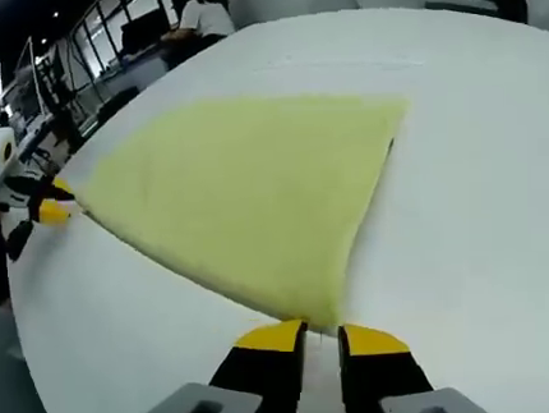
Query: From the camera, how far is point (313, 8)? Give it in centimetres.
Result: roughly 144.0 cm
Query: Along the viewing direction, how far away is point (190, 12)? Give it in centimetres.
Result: roughly 151.1 cm
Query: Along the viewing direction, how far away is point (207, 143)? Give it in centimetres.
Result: roughly 28.5 cm
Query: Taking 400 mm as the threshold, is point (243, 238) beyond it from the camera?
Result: no
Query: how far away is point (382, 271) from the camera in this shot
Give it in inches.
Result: roughly 5.4 in
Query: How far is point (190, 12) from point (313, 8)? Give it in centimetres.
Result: roughly 87.8 cm
